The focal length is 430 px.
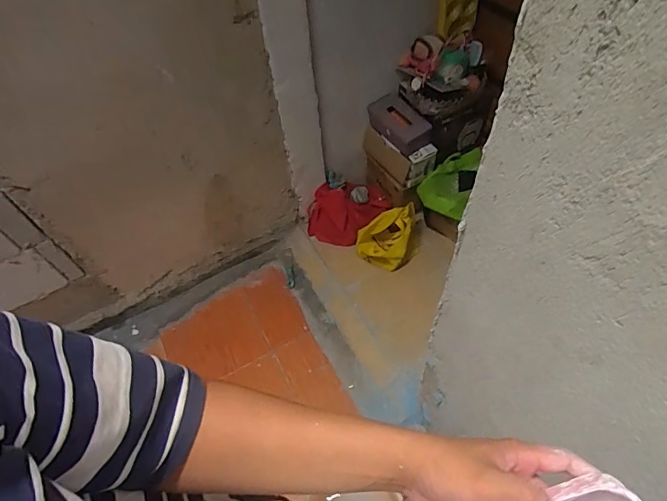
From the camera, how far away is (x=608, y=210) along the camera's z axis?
1.383ft

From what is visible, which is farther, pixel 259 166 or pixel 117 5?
pixel 259 166

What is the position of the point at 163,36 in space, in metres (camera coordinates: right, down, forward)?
(-0.405, -0.513, 1.053)

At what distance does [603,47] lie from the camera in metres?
0.359

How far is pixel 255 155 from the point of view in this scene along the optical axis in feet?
4.983

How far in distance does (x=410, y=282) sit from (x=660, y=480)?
1.040 metres

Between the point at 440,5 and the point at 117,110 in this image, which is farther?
the point at 440,5

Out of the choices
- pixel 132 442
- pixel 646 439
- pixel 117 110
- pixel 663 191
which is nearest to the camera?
pixel 132 442

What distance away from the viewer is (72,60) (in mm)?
1033

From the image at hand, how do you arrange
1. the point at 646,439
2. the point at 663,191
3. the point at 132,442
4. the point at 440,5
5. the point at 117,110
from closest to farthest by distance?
1. the point at 132,442
2. the point at 663,191
3. the point at 646,439
4. the point at 117,110
5. the point at 440,5

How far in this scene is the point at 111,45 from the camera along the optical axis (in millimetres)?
1050

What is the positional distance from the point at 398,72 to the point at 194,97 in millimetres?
761

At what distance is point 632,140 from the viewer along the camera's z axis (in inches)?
14.54

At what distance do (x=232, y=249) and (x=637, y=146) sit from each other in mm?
1512

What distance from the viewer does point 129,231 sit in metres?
1.479

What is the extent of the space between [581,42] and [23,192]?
128.3 centimetres

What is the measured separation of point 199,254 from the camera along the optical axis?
1.665 meters

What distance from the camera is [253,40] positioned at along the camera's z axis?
3.706 feet

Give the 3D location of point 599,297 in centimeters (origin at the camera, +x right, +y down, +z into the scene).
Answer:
(30.8, 5.4, 48.1)

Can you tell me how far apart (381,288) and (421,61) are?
833 millimetres

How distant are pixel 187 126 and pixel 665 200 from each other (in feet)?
4.281

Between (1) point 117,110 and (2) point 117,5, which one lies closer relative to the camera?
(2) point 117,5

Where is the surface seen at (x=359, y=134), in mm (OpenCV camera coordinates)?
(108, -466, 1723)
